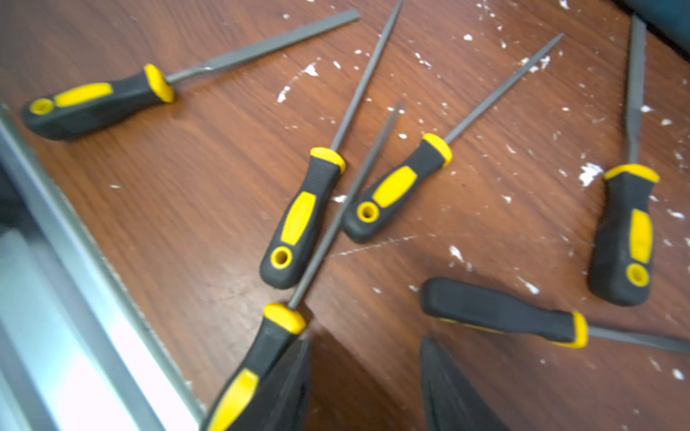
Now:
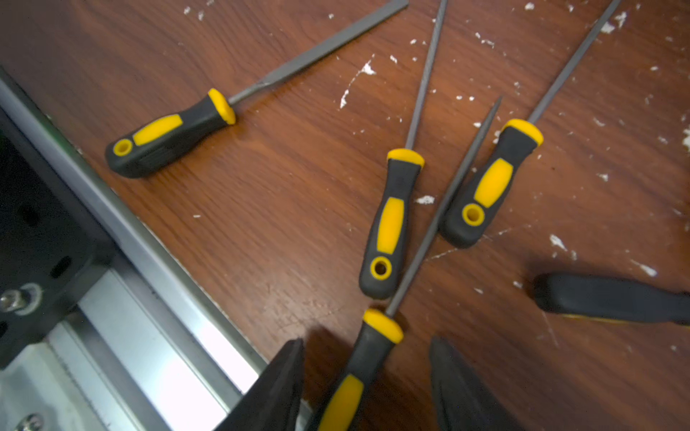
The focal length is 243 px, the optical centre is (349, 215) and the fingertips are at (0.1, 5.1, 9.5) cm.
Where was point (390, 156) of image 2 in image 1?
[312, 153]
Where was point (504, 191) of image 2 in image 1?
[404, 195]
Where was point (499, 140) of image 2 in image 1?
[414, 151]
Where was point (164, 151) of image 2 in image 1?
[88, 117]
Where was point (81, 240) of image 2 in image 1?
out of view
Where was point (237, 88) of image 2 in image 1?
[179, 68]
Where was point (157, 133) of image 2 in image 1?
[83, 98]
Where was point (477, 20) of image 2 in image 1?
[419, 42]
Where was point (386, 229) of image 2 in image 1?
[294, 221]
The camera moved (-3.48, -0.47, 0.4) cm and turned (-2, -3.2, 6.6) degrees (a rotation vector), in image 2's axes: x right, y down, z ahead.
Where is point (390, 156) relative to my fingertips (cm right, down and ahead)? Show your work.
Match in image 1: (312, 153)
Lens distortion: small
With the camera's turn undone = (312, 153) rotated by (2, 3.2, -6.6) degrees = (318, 148)
Disparity in x = 318 - 390 = -72 px
Pixels from centre = 318 - 349 = -31 px
Depth = (focal length * move right - pixels from centre * move ahead) / disparity = (243 * (-3.48) - (-31) * 0.4) / (-72) = (-845.64 - (-12.4)) / (-72) = -833.24 / (-72) = 11.6 cm
Right of the camera ≈ 1.9 cm
Down from the camera ≈ -2.6 cm
Offset = (right, down, depth) - fingertips = (1.9, -2.6, 11.6) - (0.1, 5.1, 9.5) = (1.8, -7.7, 2.1) cm
If I closed now, would that point be between the fingertips? no
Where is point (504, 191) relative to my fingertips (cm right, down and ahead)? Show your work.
Match in image 1: (404, 195)
Lens distortion: small
With the camera's turn undone = (404, 195) rotated by (2, 3.2, -6.6) degrees = (415, 179)
Disparity in x = 415 - 504 = -89 px
Pixels from centre = 415 - 349 = 66 px
Depth = (focal length * move right - pixels from centre * move ahead) / disparity = (243 * (-3.48) - 66 * 0.4) / (-89) = (-845.64 - 26.4) / (-89) = -872.04 / (-89) = 9.8 cm
Right of the camera = (x - centre x) * depth / focal length = (504 - 349) * 9.8 / 243 = 6.3 cm
Down from the camera = (y - centre y) * depth / focal length = (191 - 215) * 9.8 / 243 = -1.0 cm
Offset = (right, down, depth) - fingertips = (6.3, -1.0, 9.8) - (0.1, 5.1, 9.5) = (6.2, -6.1, 0.3) cm
If I closed now, would that point be between the fingertips? no
